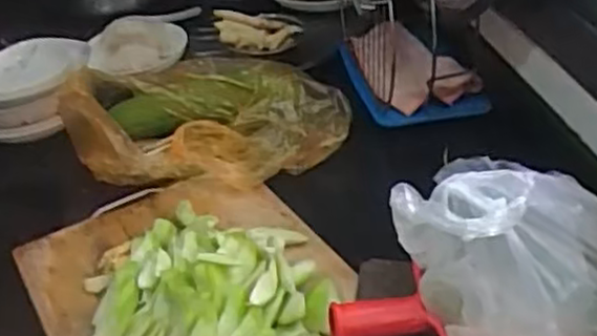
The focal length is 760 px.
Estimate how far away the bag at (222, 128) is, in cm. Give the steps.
Opposite edges: (63, 121), (351, 116)
Real span ≈ 35.2 cm
Apparent span = √((351 − 63)² + (121 − 116)²) = 288 px
Distance from the camera = focal length × real span ÷ apparent span = 760 × 35.2 ÷ 288 = 92.9 cm
